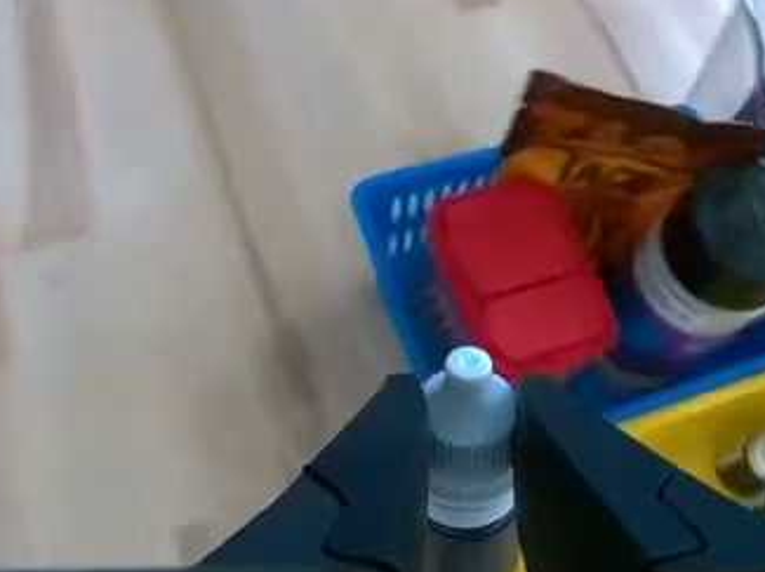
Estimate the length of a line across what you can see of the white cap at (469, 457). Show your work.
True span ~ 2.4 cm
Endpoints: (469, 347), (469, 528)
Span in pixels = 528 - 347 = 181 px
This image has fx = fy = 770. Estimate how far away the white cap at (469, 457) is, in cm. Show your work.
Depth = focal length * true span / span in pixels = 770 * 2.4 / 181 = 10.2 cm
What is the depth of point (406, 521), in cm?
6.8
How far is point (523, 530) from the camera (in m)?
0.095
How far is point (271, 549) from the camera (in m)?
0.061
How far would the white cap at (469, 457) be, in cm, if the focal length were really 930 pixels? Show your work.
Depth = focal length * true span / span in pixels = 930 * 2.4 / 181 = 12.3 cm
